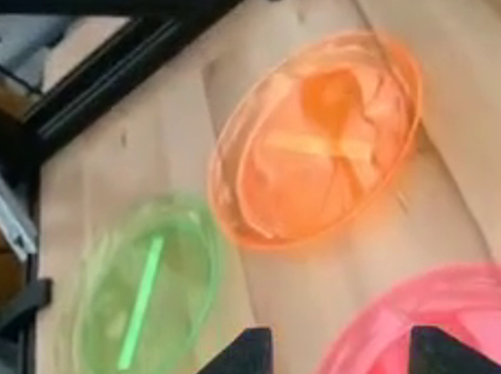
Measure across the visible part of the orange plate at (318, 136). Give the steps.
Real size ≈ 16.1 cm
Opposite edges: (222, 226), (409, 54)
Size in pixels = sqrt((409 - 222)^2 + (226 - 54)^2) = 254 px
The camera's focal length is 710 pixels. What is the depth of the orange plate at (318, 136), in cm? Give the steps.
Depth = focal length * real size / size in pixels = 710 * 16.1 / 254 = 45.0 cm
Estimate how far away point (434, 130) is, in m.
0.400
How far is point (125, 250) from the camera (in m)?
0.523
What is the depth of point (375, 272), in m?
0.377
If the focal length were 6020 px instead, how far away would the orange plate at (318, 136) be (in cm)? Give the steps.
Depth = focal length * real size / size in pixels = 6020 * 16.1 / 254 = 381.6 cm
